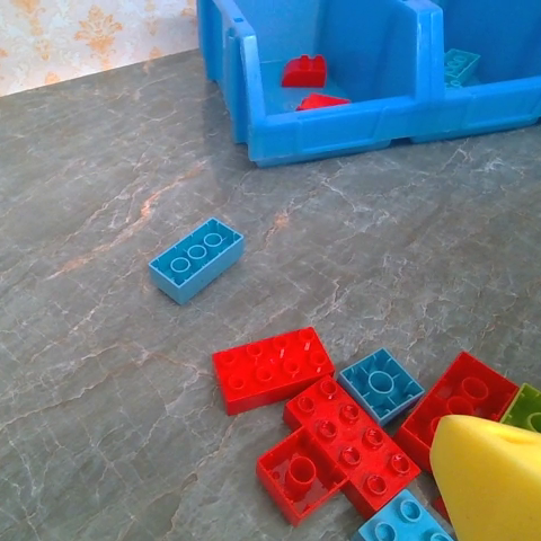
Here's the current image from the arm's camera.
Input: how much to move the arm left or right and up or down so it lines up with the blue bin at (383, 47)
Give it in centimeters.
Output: 15.2 right / 8.1 up
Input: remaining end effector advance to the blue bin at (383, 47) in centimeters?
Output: 37.4
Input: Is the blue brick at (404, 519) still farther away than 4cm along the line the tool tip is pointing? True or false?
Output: true
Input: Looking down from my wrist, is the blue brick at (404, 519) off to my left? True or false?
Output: false
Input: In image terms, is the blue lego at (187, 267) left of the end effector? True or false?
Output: true
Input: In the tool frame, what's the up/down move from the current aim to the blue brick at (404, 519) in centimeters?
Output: 11.2 down
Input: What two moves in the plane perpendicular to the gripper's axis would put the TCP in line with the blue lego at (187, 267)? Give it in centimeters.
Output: 1.7 left / 5.9 down
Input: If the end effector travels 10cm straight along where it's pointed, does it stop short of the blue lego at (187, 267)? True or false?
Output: true
